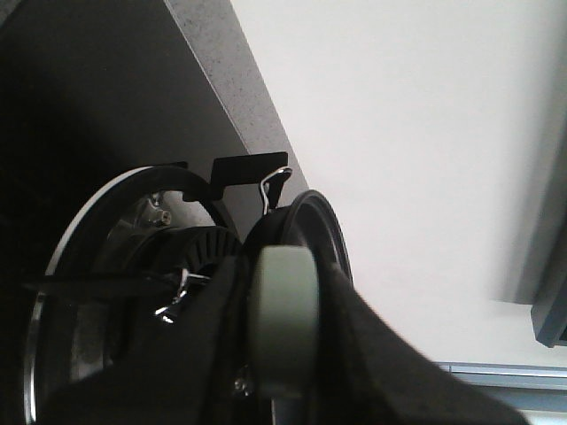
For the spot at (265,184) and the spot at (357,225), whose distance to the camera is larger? Farther: the spot at (357,225)
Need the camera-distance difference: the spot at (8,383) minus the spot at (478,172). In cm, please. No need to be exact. Around -34 cm, I think.
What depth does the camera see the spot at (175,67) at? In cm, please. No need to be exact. The spot at (175,67) sits about 28 cm away.
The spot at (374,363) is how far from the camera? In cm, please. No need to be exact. Estimated at 7 cm.
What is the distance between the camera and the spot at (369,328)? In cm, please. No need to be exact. 8 cm from the camera.
